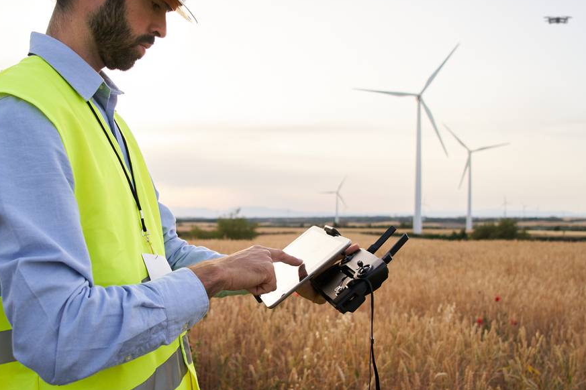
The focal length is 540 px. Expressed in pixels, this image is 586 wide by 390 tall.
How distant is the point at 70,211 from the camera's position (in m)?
1.24

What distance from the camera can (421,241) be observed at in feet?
89.9

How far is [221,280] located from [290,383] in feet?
7.91

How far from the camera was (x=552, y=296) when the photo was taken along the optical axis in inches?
288

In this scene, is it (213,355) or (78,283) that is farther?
(213,355)

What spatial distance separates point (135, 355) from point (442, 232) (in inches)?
1861

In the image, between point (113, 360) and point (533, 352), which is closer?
point (113, 360)

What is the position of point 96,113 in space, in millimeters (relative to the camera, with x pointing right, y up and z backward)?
(-594, 246, -1627)

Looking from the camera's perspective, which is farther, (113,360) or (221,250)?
(221,250)

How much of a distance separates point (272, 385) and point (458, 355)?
1451 millimetres

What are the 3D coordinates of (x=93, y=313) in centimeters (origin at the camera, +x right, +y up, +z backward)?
(-44, -26, -118)

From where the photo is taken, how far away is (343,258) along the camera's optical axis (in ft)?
7.32

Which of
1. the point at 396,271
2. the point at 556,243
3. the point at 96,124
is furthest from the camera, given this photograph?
the point at 556,243

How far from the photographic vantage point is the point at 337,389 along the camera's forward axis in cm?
362

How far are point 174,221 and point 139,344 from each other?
1157mm

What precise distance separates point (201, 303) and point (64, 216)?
0.40 meters

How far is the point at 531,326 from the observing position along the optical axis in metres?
5.99

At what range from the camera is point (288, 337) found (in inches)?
181

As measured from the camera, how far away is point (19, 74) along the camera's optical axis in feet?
4.46

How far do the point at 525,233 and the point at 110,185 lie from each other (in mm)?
43573

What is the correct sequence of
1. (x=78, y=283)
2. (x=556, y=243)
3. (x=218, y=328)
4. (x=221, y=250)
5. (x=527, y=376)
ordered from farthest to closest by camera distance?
(x=556, y=243) > (x=221, y=250) > (x=218, y=328) > (x=527, y=376) > (x=78, y=283)

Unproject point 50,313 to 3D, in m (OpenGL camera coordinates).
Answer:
(-0.53, -0.26, -1.16)

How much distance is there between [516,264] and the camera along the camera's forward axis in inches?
539
